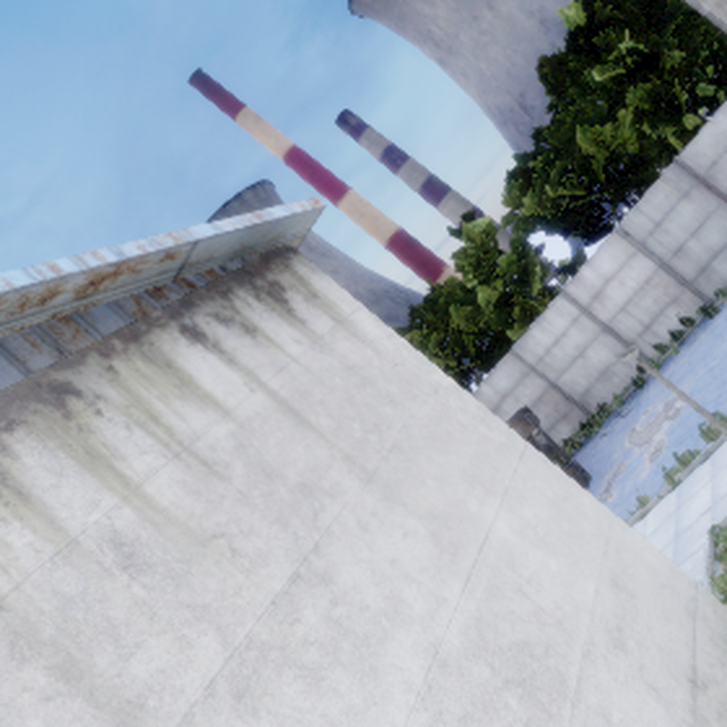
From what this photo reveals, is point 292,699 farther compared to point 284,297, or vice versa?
point 284,297

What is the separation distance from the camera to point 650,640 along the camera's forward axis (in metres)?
9.18

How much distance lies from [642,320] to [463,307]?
6.81 metres

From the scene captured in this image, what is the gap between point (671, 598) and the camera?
9970 millimetres

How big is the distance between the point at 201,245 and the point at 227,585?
374cm

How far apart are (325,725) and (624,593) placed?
4504 mm

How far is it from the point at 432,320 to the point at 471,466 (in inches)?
945

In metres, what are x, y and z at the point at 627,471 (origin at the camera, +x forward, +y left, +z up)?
(21.28, -6.73, -2.59)

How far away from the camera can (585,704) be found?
7.94 meters

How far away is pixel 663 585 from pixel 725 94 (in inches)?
785

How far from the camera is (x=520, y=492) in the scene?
981 centimetres

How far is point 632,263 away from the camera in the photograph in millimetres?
25648

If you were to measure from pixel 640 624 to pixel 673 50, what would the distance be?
22568 mm

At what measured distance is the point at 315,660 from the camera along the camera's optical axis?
6.66 m

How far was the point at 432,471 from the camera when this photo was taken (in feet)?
30.0

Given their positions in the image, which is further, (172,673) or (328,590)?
(328,590)

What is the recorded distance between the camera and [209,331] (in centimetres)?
873

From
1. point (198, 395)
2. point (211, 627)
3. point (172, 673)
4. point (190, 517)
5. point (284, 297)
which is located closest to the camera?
point (172, 673)

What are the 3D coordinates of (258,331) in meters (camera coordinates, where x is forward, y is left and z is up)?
(9.21, 1.13, 0.42)

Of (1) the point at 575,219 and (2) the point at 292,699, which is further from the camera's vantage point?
(1) the point at 575,219

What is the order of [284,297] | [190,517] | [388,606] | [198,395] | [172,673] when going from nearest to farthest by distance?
[172,673]
[190,517]
[388,606]
[198,395]
[284,297]

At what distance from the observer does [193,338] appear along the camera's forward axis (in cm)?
851

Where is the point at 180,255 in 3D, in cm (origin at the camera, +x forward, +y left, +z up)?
(866, 189, 118)
